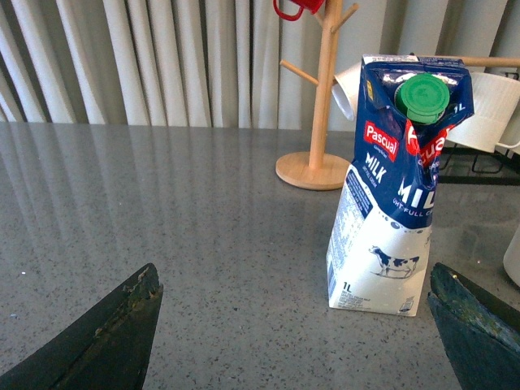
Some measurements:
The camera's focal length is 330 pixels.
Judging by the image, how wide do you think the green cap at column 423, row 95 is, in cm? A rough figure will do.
3cm

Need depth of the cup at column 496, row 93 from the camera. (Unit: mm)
428mm

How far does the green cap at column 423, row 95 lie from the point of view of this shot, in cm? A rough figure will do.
20cm

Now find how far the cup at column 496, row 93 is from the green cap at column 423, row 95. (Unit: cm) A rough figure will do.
32cm

